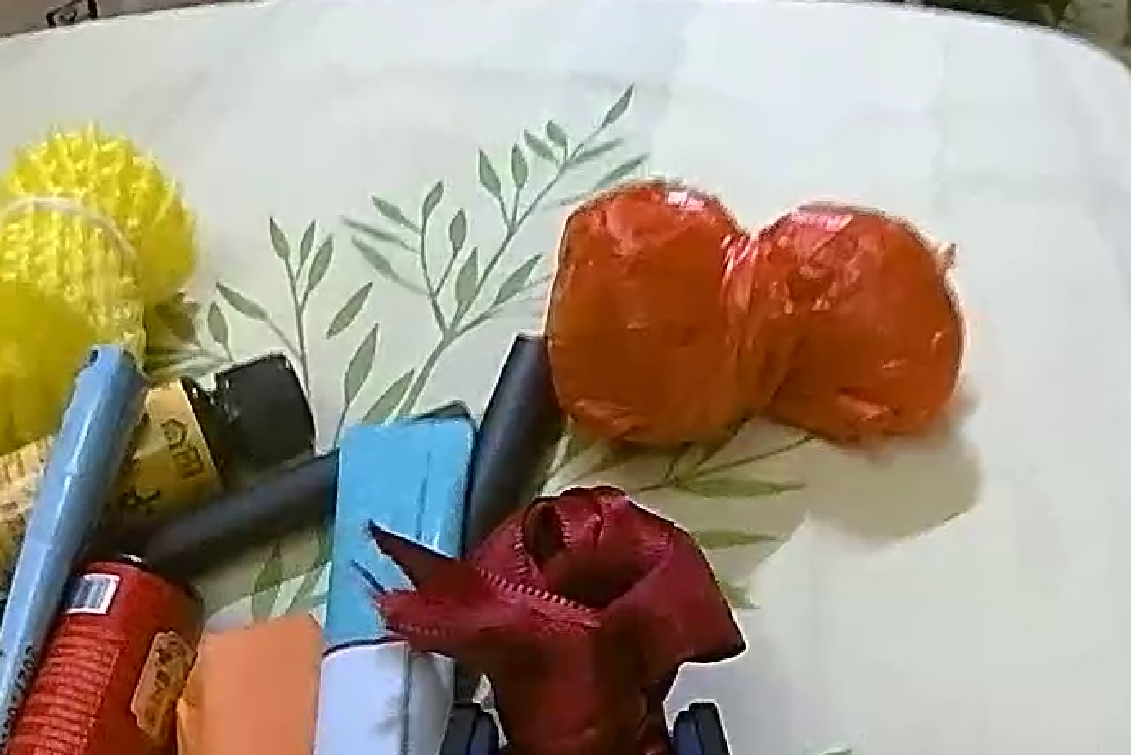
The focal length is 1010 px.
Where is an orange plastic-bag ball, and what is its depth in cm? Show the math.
Pixel: (879, 334)
Endpoints: (855, 208), (866, 438)
Span in the image = sqrt((866 - 855)**2 + (438 - 208)**2) = 230 px
Real span ~ 4.2 cm
Distance = focal length * real span / span in the image = 1010 * 4.2 / 230 = 18.4 cm
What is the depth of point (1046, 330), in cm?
20.9
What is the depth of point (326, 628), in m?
0.146
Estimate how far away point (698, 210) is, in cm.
17.2
